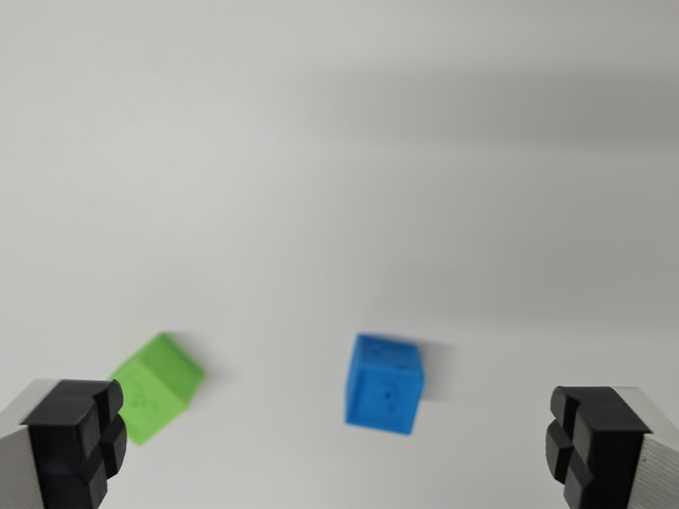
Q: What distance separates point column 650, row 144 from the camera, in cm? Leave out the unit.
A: 40.8
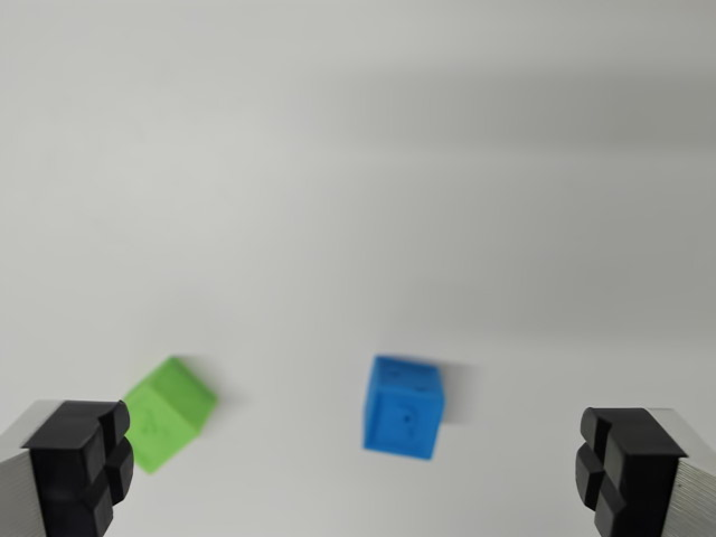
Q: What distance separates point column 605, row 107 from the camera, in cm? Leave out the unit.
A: 40.6
